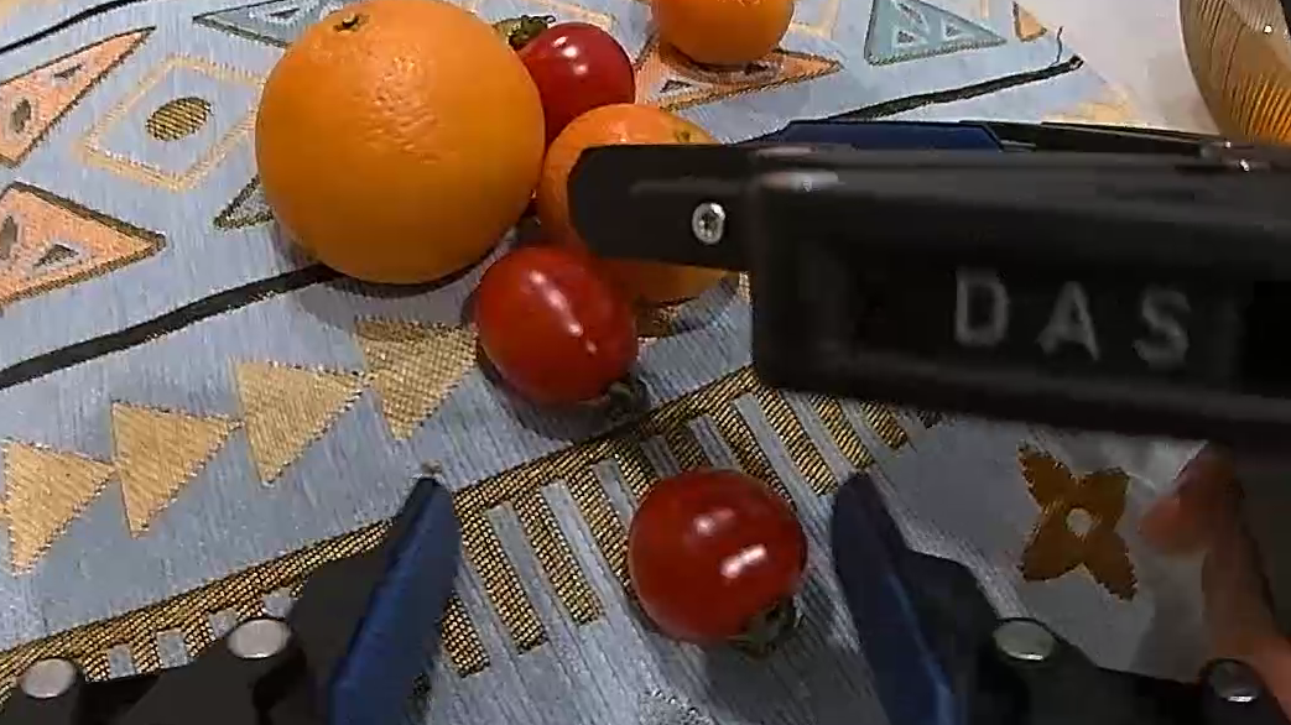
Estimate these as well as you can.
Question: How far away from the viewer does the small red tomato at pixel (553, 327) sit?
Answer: 13.2 cm.

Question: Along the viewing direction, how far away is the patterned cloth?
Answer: 12.0 cm.

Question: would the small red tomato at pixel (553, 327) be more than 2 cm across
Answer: Yes.

